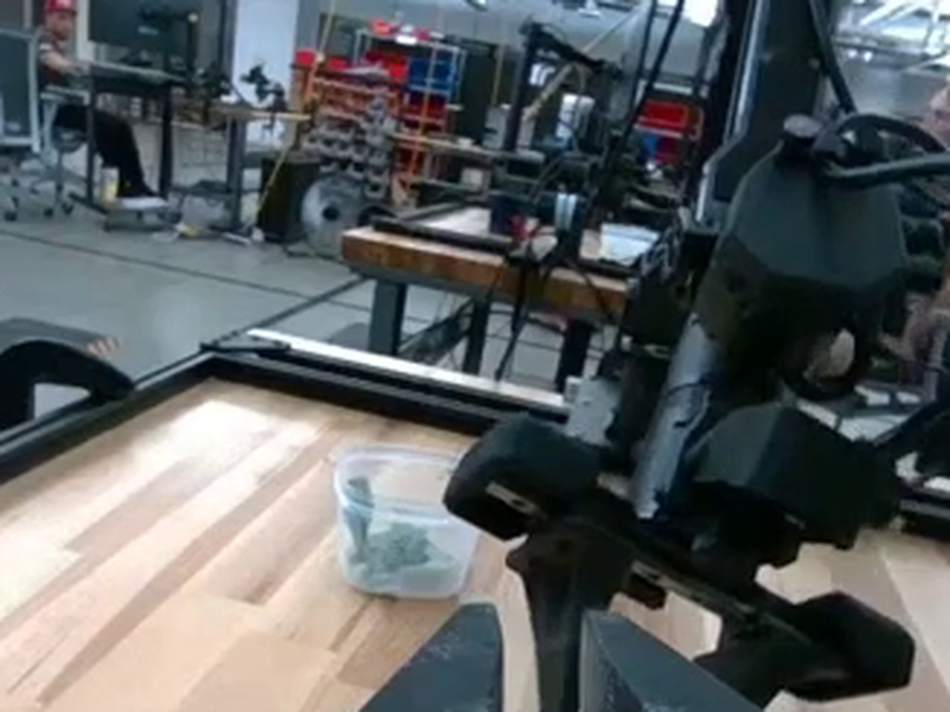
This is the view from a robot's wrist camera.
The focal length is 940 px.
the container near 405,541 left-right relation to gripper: left
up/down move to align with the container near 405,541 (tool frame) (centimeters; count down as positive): 13.4
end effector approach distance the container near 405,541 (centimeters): 35.8
